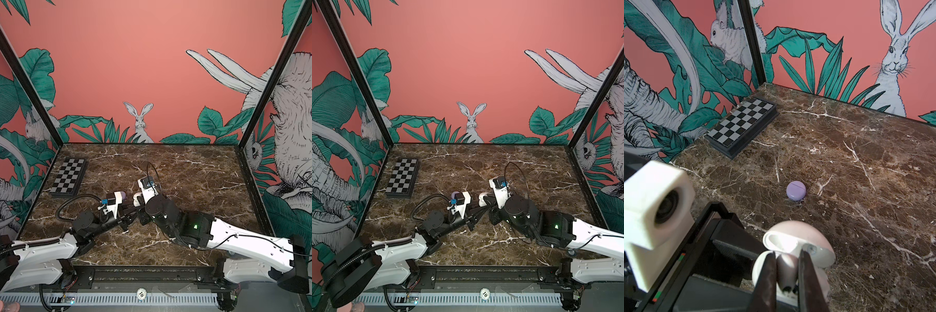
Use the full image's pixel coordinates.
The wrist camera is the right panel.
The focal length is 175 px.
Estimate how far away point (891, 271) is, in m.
0.324
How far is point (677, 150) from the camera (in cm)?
64.8
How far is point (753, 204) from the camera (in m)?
0.448
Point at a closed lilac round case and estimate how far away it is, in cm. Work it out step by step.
Position in the image: (796, 191)
Endpoints: (787, 186), (805, 195)
Apparent size = √((805 - 787)² + (195 - 186)²) = 20 px
True size ≈ 5.0 cm
Distance from the camera = focal length × true size / apparent size = 175 × 5.0 / 20 = 43.8 cm
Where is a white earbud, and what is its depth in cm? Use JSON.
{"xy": [785, 272], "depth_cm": 7.5}
